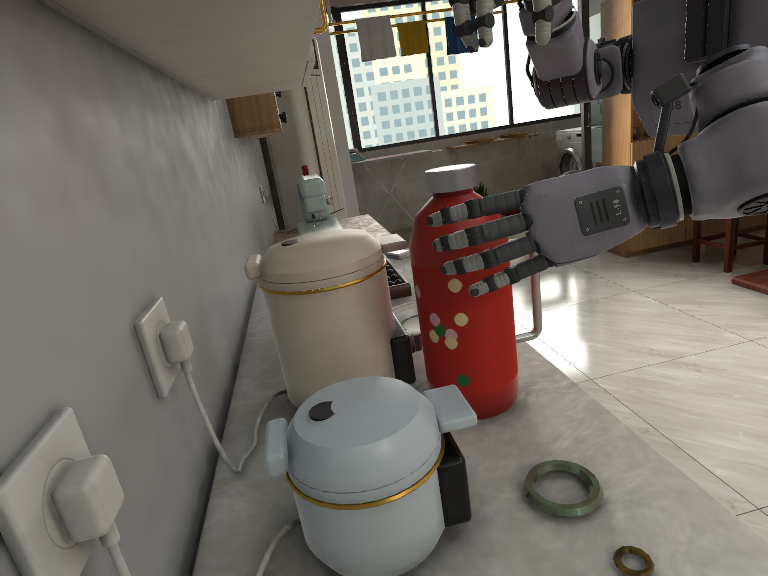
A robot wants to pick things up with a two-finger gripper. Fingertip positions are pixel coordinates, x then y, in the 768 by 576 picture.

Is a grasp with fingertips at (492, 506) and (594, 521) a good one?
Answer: No

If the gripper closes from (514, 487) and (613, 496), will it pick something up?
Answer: Yes

